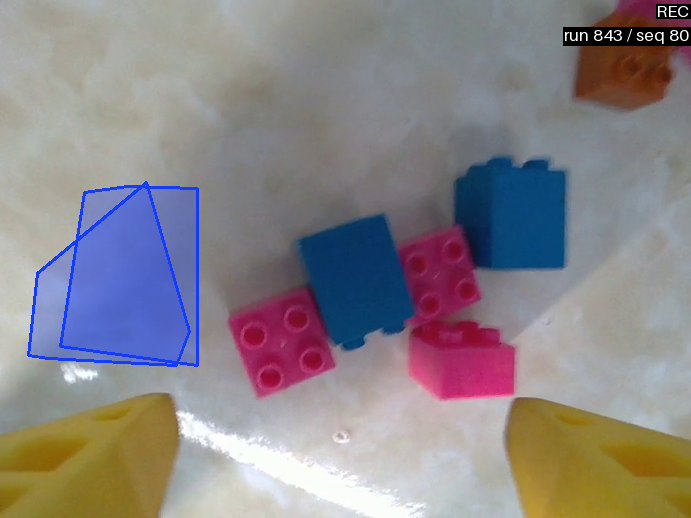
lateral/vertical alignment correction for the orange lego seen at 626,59 Right by 118 millimeters; up by 71 millimeters
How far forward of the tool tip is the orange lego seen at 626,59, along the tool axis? 125 millimeters
